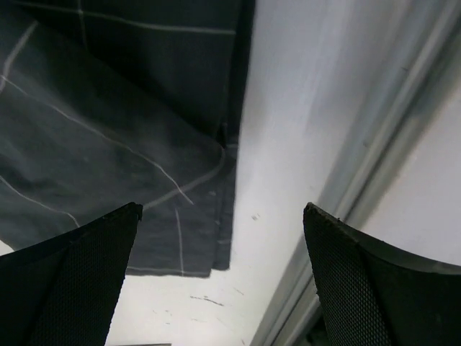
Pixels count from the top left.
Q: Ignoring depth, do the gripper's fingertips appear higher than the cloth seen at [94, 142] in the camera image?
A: No.
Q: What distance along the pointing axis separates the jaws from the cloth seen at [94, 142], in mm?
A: About 33 millimeters.
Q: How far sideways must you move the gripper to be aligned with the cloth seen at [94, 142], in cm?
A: Left: 7.1 centimeters.
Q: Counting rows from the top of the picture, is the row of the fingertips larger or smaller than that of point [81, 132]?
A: Larger.
